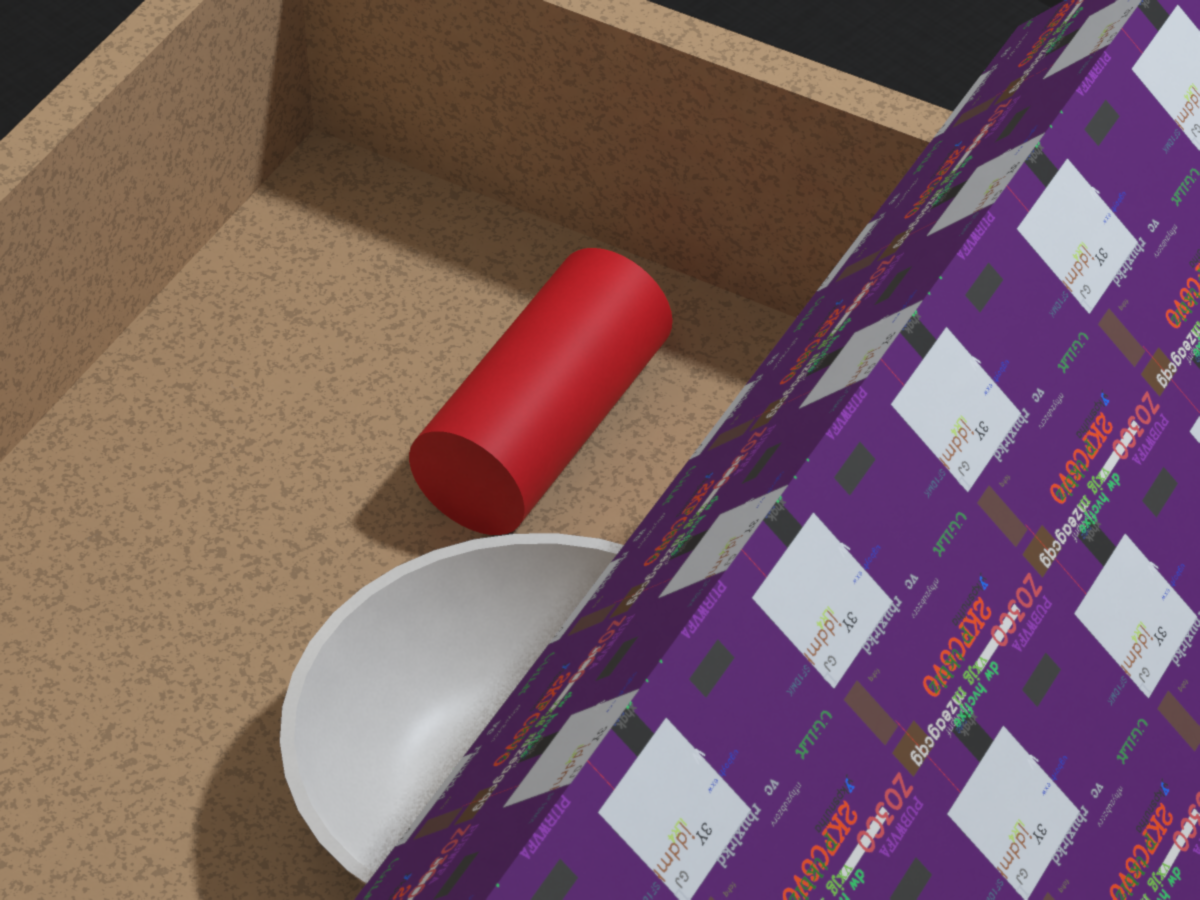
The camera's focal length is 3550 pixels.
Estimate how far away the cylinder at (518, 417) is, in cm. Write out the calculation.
Real size ≈ 7.6 cm
Opposite edges: (443, 512), (639, 267)
Size in the image = √((639 - 443)² + (512 - 267)²) = 314 px
Depth = focal length · real size / size in the image = 3550 · 7.6 / 314 = 85.9 cm
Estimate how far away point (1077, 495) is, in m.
0.64
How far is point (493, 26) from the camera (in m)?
0.87
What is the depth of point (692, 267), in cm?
88.6
